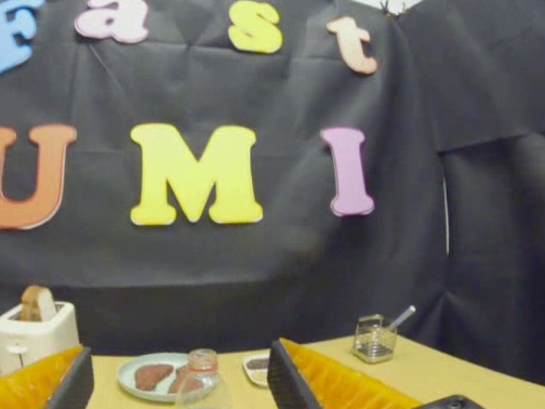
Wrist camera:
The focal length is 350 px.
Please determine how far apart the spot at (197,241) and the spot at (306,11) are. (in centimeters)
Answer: 101.9 cm
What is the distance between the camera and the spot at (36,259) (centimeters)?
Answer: 69.6 cm
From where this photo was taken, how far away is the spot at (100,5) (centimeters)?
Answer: 81.8 cm
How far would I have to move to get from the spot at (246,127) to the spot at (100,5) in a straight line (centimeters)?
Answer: 65.0 cm
